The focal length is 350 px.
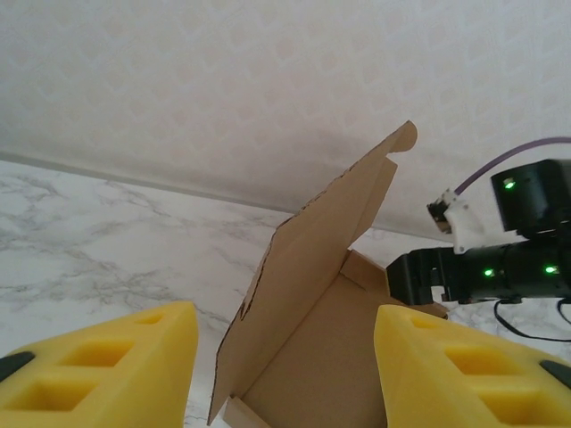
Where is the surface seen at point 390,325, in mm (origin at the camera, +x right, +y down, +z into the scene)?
(25, 27, 83)

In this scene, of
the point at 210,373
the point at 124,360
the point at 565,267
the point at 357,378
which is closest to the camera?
the point at 124,360

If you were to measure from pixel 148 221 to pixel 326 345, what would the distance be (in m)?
0.31

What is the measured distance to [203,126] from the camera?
54.9 centimetres

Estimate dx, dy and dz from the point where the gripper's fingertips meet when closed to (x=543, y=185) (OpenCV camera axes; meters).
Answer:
(0.230, -0.054, 0.212)

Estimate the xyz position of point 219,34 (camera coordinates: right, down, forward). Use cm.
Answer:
(-8.5, -23.6, 46.0)

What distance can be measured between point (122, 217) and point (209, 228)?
128mm

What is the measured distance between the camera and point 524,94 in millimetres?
524

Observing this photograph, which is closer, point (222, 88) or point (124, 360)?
point (124, 360)

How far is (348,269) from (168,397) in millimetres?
466

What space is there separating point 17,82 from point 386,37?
52.6 cm

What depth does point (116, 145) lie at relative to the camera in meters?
0.57

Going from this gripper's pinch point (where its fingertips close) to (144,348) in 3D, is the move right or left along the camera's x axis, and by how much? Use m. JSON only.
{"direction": "left", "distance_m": 0.028}

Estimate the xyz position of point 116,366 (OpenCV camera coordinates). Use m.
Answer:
(-0.030, 0.027, 0.061)

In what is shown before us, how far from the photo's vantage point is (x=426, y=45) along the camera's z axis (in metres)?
0.47

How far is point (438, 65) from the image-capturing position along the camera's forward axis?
49.2cm

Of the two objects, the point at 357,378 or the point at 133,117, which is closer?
the point at 357,378

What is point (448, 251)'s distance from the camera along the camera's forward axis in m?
0.39

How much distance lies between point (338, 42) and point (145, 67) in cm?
27.0

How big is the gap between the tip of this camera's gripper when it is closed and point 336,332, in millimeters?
393

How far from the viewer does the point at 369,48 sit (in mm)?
475

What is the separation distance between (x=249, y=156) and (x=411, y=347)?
0.54 meters

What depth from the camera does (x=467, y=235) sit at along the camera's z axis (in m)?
0.39

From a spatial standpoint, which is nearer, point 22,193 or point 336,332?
point 336,332

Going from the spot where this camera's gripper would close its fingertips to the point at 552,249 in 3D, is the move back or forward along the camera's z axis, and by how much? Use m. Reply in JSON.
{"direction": "forward", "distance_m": 0.213}

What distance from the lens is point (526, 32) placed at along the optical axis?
1.527ft

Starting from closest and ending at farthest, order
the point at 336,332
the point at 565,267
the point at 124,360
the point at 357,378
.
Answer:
the point at 124,360 < the point at 565,267 < the point at 357,378 < the point at 336,332
